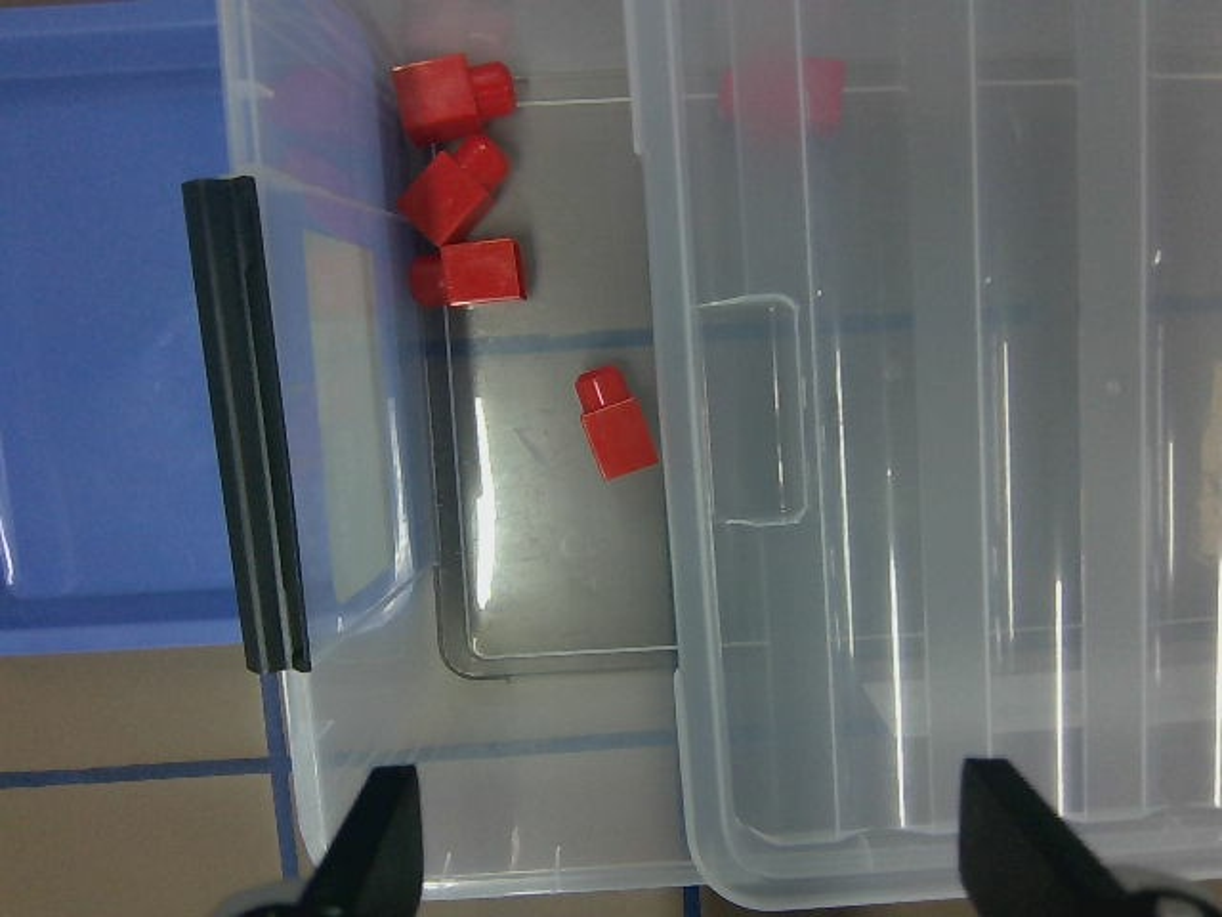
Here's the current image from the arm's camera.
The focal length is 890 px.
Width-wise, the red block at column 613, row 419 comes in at 3.2 centimeters.
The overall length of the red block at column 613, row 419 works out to 5.8 centimeters.
